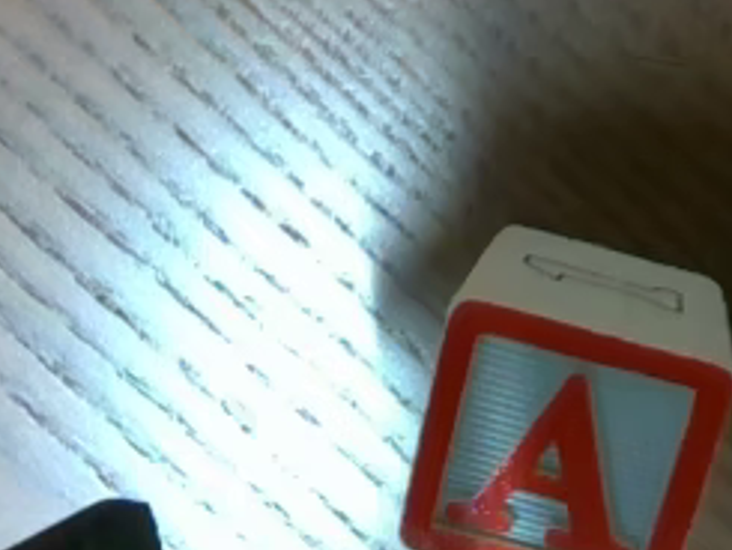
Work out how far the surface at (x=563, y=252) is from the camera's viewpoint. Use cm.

11.5

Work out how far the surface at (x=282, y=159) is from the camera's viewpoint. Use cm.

13.0

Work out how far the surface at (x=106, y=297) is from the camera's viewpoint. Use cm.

14.3

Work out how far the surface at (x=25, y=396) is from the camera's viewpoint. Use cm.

15.1

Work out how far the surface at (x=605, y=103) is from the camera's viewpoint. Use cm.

11.6

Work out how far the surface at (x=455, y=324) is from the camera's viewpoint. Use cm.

9.8

